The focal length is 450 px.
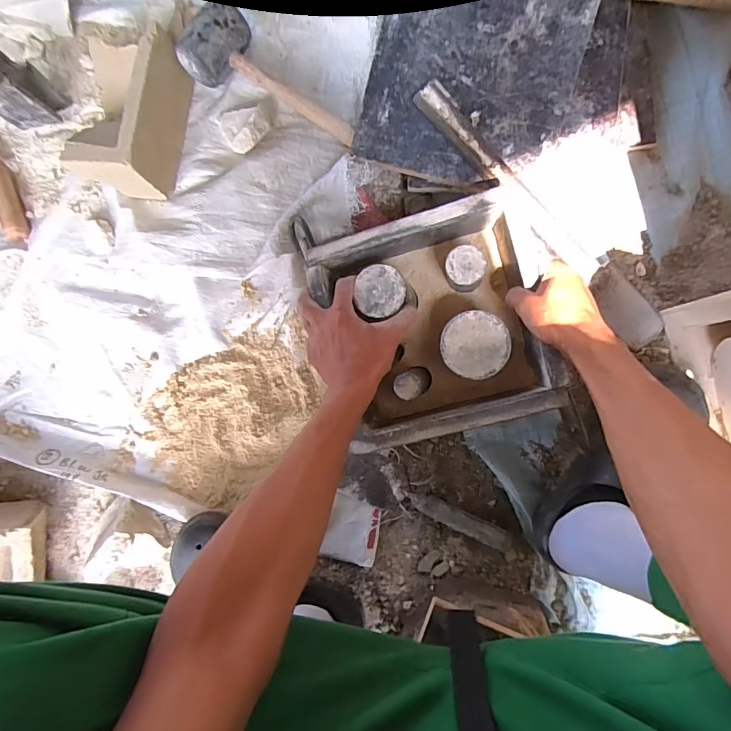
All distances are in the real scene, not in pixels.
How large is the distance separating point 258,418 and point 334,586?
24.8 cm

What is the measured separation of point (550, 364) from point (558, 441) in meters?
0.16

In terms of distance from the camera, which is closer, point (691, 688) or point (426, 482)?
point (691, 688)

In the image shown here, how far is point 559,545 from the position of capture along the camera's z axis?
20.44 inches

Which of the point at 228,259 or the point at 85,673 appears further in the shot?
the point at 228,259

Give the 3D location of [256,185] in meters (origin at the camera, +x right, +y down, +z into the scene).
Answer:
(-0.153, -0.253, 0.637)

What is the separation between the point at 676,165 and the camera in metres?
0.56

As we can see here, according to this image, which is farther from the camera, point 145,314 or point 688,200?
point 145,314

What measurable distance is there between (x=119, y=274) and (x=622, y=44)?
724 millimetres

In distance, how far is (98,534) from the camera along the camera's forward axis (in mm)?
624

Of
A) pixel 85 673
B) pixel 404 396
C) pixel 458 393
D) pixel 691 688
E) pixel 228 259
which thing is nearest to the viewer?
pixel 85 673

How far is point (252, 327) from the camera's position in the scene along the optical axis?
64.2 centimetres

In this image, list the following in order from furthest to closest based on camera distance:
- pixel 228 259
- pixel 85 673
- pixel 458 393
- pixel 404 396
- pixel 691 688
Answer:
pixel 228 259
pixel 458 393
pixel 404 396
pixel 691 688
pixel 85 673

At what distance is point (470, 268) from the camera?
19.10 inches

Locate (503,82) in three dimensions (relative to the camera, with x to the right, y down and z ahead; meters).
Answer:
(0.167, -0.341, 0.545)

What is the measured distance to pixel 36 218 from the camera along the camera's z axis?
0.68 metres

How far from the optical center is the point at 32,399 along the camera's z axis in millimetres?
686

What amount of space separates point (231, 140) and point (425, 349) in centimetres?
40.3

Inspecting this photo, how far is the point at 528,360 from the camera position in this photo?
55.0 cm

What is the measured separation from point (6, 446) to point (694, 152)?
3.269 ft

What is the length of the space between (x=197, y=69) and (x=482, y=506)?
701 millimetres

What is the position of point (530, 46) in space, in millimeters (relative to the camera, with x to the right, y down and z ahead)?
(197, -380, 538)

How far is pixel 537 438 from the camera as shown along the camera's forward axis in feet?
1.94
